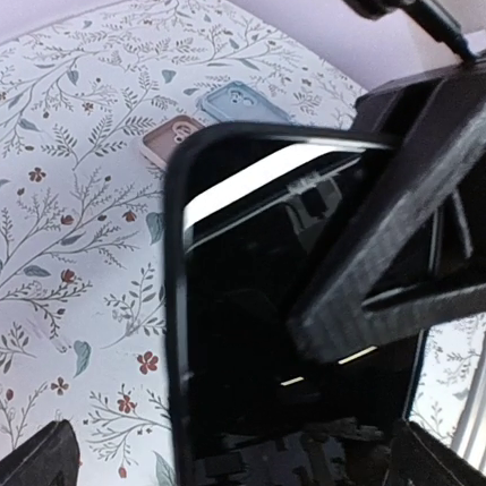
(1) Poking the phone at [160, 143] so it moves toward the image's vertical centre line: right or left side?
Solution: left
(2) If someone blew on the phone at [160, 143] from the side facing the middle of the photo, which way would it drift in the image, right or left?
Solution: left
